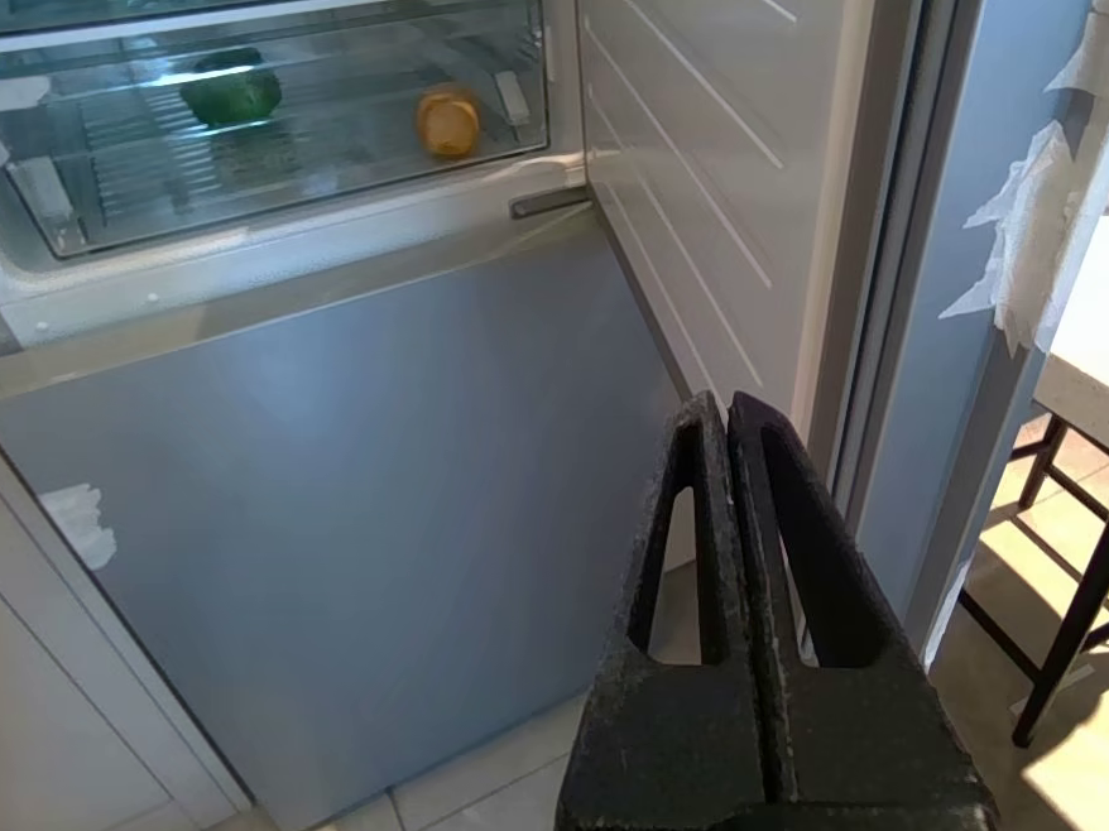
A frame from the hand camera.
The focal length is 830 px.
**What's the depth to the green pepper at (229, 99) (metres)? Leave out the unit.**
0.688

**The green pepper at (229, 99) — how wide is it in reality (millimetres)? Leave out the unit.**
75

